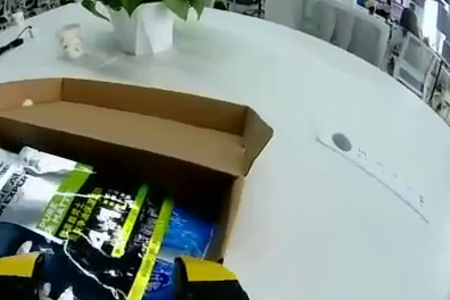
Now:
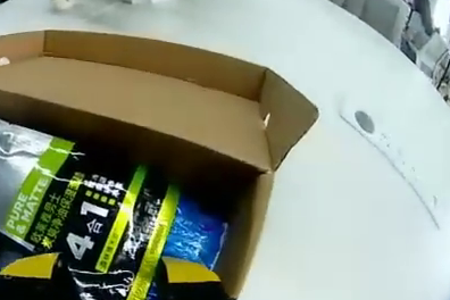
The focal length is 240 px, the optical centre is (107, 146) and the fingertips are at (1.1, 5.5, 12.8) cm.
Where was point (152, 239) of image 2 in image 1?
[154, 233]
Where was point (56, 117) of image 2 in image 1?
[75, 145]
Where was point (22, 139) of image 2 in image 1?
[49, 163]
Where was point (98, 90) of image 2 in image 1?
[110, 128]
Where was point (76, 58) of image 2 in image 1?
[89, 103]
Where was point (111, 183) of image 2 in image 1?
[123, 195]
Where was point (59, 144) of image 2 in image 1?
[82, 167]
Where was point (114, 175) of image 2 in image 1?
[124, 189]
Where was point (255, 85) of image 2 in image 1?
[238, 121]
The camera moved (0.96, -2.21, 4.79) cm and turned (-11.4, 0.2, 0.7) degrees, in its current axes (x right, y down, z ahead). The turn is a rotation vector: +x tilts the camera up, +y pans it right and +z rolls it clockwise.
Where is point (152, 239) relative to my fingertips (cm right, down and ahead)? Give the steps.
Same point in image 1: (154, 233)
Lens distortion: small
With the camera's turn undone = (154, 233) rotated by (11.4, -0.2, -0.7) degrees = (152, 181)
Shift in y = 181 - 239 = -58 px
Pixels from centre = 181 - 146 = 35 px
Depth = (focal length · move down - pixels from centre · move ahead) / shift = (240 · (-2.21) - 35 · 4.79) / (-58) = (-530.4 - 167.65) / (-58) = -698.05 / (-58) = 12.0 cm
Right of the camera ≈ 2.4 cm
Down from the camera ≈ 4.9 cm
From the fingertips = (right, down, depth) - fingertips = (2.4, 4.9, 12.0) - (1.1, 5.5, 12.8) = (1.3, -0.6, -0.8) cm
If I closed now, would that point be between the fingertips? yes
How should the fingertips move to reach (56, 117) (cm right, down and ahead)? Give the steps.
Same point in image 1: (75, 145)
Lens distortion: too large to triangulate
Depth ≈ 16.2 cm
Right of the camera ≈ -3.6 cm
Down from the camera ≈ -2.0 cm
From the fingertips = (right, down, depth) - fingertips = (-3.6, -2.0, 16.2) - (1.1, 5.5, 12.8) = (-4.7, -7.5, 3.4) cm
If I closed now, would that point be between the fingertips? no
